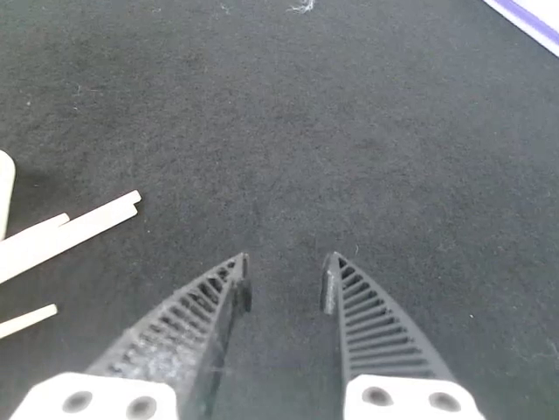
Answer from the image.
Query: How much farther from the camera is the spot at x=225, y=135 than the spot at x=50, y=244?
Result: by 3.1cm
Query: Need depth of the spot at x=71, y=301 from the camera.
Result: It's 18.3cm away.
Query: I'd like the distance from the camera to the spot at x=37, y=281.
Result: 18.7cm from the camera.
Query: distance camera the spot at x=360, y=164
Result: 21.4cm or so.
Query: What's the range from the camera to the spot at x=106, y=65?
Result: Somewhere near 25.4cm.
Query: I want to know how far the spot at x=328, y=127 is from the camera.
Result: The spot at x=328, y=127 sits about 22.6cm away.
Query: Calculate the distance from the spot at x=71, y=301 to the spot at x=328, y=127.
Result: About 15.9cm, straight-line.
